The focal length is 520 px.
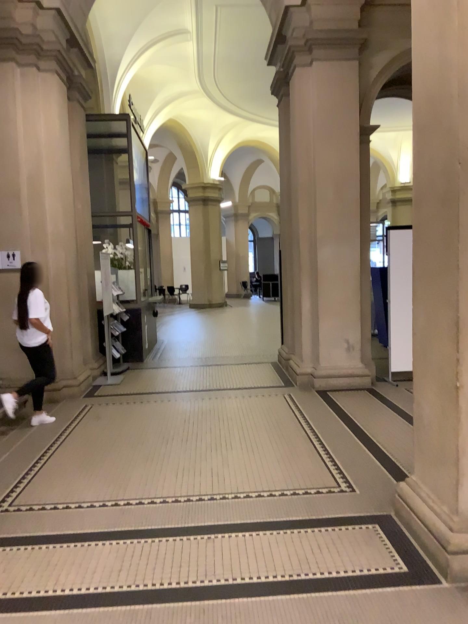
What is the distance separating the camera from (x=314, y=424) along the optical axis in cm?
489

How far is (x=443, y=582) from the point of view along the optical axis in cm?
249

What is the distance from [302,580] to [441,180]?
2098 millimetres

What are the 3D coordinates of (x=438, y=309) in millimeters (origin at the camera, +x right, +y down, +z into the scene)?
(1058, -3, 2693)

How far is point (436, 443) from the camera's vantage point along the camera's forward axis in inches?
107

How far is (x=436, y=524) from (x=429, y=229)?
59.5 inches

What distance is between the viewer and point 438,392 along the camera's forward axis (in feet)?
8.91

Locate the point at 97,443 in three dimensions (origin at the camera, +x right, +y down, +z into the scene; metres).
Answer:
(-1.21, 1.18, 4.58)

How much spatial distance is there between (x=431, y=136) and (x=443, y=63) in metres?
0.33

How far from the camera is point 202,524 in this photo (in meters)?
3.13

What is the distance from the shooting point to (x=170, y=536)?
301 cm

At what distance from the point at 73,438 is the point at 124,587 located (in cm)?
239

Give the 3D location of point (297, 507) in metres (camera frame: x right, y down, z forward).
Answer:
(0.40, 1.25, 3.31)

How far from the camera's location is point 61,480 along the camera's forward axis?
3848mm

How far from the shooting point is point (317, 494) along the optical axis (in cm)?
348

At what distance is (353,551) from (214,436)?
6.80 ft

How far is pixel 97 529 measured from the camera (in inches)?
123
